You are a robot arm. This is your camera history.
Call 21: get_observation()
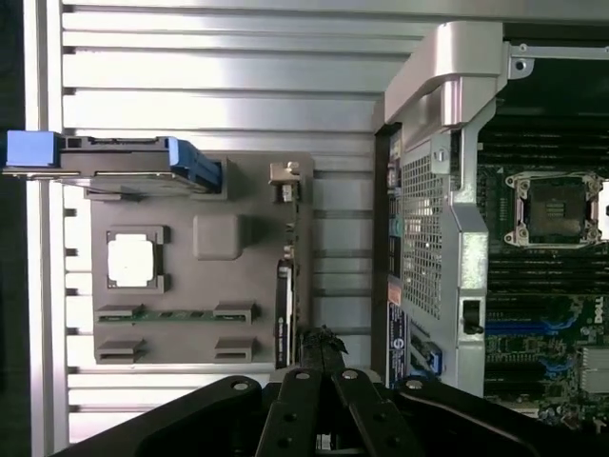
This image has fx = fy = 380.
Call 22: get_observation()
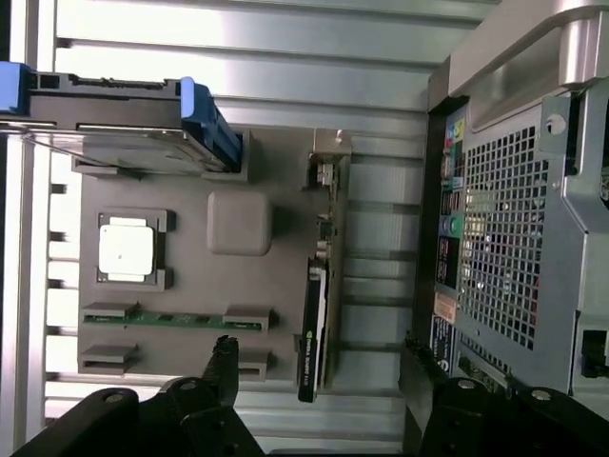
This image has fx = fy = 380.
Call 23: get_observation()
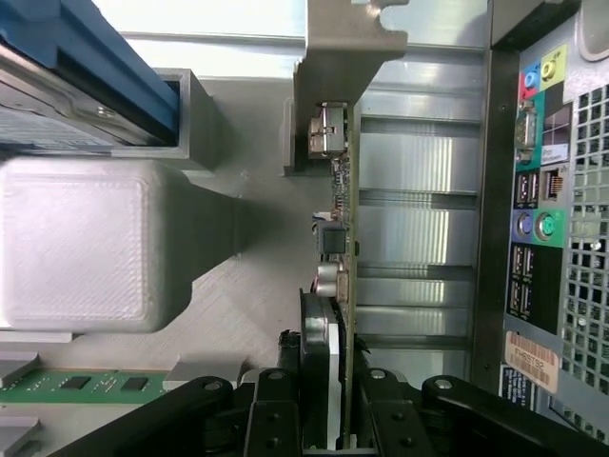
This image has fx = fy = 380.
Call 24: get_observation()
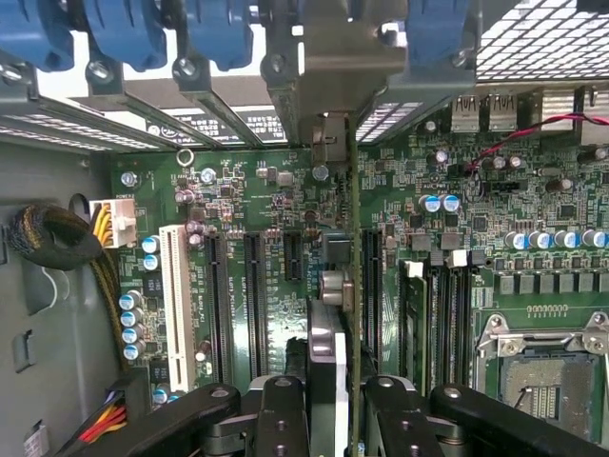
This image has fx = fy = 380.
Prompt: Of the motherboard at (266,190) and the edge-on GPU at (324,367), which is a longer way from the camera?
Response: That would be the motherboard.

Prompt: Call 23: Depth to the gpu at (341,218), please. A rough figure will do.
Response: 5 in from the camera.

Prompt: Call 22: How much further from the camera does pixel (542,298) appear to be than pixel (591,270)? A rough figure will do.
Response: 1 in behind.

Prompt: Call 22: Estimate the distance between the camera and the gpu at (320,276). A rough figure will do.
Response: Looks like 9 in.

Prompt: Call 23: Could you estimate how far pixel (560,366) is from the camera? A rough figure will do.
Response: 6 in or so.

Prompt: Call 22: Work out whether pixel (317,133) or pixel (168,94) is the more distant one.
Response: It's pixel (317,133).

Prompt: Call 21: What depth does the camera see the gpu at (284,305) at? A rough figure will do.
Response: It's about 12 in away.

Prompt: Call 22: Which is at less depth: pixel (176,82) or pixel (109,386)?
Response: Pixel (176,82), by the look of it.

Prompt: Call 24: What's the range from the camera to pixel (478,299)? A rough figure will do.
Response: Roughly 8 in from the viewpoint.

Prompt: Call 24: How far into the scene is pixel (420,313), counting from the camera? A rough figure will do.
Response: The depth is 7 in.

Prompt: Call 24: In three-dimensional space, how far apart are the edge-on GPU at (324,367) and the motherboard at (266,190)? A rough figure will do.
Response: Estimated: 4 in.

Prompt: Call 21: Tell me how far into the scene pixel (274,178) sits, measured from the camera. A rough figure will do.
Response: 10 in.

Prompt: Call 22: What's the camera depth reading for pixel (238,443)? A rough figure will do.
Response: About 3 in from the camera.

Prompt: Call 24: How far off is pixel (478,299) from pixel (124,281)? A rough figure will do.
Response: Roughly 7 in in a straight line.

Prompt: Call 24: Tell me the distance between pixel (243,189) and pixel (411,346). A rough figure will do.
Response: It comes to 5 in.

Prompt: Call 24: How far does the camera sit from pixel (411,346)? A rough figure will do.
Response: 8 in, roughly.

